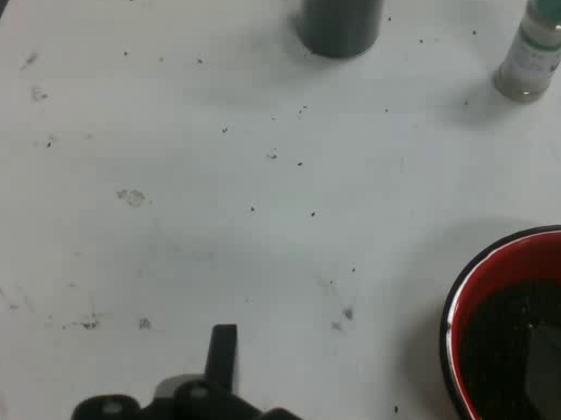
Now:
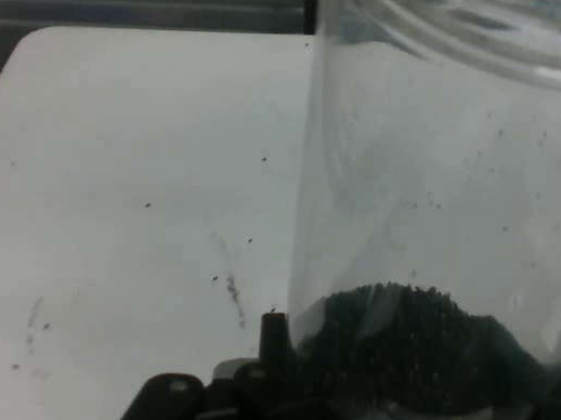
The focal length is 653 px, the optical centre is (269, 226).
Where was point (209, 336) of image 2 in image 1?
out of view
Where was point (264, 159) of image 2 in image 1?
out of view
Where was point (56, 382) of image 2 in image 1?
[159, 9]
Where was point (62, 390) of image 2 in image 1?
[163, 13]
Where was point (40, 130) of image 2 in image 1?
out of view
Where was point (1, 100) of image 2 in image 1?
out of view
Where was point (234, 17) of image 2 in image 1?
out of view
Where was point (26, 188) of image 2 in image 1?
out of view
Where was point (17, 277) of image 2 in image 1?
out of view
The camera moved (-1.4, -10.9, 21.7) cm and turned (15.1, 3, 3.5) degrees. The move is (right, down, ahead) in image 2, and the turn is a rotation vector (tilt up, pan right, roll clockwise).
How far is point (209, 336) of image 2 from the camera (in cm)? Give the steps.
Same point in image 1: out of view, so can't triangulate
Depth by eye ≈ 37.0 cm
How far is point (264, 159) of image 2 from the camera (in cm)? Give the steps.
Same point in image 1: out of view, so can't triangulate
Depth by eye ≈ 46.6 cm
